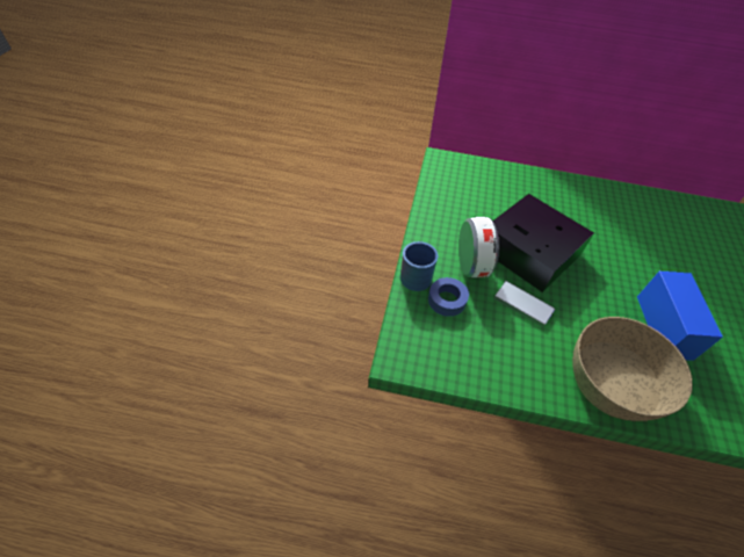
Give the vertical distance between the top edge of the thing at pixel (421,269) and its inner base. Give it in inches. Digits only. 2
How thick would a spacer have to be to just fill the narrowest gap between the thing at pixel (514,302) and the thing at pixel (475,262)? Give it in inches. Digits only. 1
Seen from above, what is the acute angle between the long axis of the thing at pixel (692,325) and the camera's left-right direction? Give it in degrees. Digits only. 86
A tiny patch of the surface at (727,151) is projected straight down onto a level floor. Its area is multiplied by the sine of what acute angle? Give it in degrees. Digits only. 0
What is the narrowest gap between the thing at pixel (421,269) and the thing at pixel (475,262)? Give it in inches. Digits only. 2
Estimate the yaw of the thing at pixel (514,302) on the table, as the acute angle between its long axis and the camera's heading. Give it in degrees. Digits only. 55
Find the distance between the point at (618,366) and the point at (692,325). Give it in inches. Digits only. 4
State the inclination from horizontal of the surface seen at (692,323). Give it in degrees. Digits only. 0
